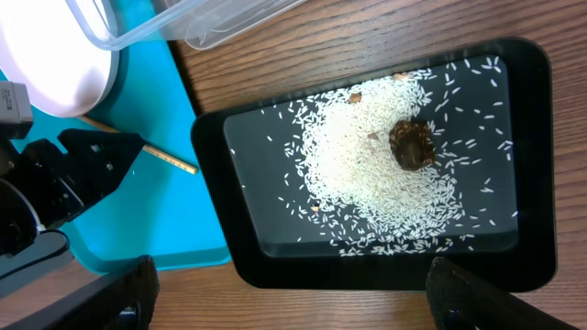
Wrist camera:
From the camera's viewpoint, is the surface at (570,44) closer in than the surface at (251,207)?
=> yes
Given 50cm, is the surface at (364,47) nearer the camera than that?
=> yes
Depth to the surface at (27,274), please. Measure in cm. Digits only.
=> 42.2
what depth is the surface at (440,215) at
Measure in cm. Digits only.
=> 26.3
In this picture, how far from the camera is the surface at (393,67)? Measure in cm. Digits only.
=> 23.5
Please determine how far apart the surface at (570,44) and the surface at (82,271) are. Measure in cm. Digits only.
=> 65.3
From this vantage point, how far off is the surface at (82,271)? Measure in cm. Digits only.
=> 48.1
